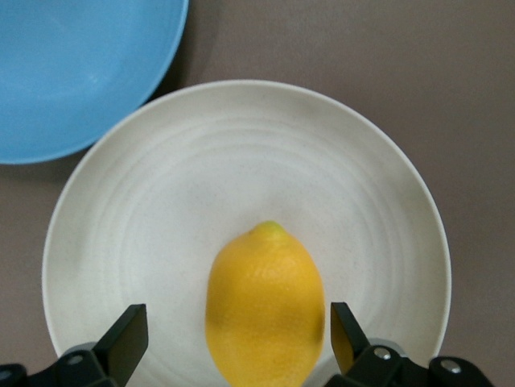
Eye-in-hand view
the lemon at x=265, y=310 distance to camera: 0.158 m
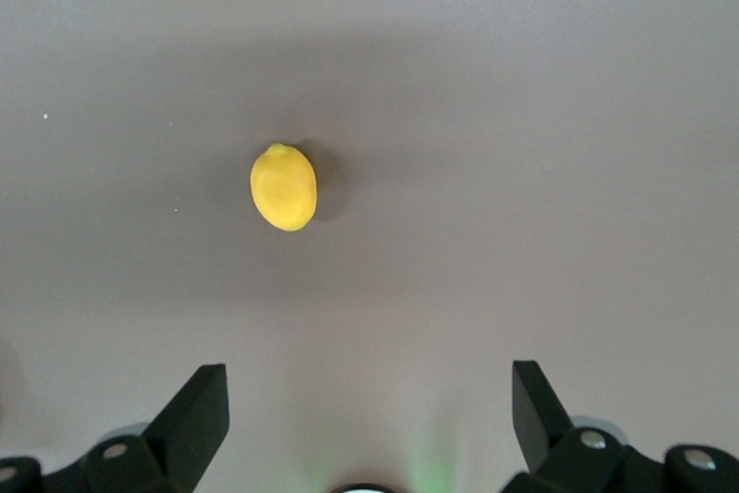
the lemon at x=283, y=177 distance to camera: 0.467 m
